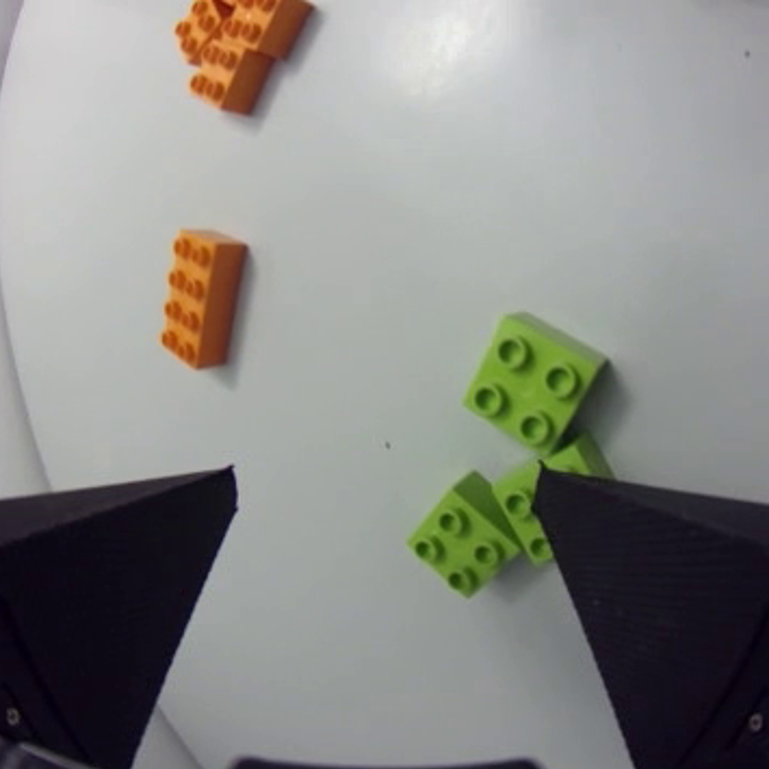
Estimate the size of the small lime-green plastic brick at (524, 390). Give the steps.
Physical size ≈ 3.2 cm
Endpoints: (503, 428), (558, 332)
Size in the image = √((558 - 503)² + (428 - 332)²) = 111 px
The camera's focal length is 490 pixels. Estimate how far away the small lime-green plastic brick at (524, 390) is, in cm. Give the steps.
Depth = focal length × physical size / size in the image = 490 × 3.2 / 111 = 14.1 cm
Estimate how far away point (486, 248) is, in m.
0.157
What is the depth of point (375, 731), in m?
0.221
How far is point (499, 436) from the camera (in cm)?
16.3
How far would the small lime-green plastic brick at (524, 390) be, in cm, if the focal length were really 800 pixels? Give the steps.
Depth = focal length × physical size / size in the image = 800 × 3.2 / 111 = 23.1 cm
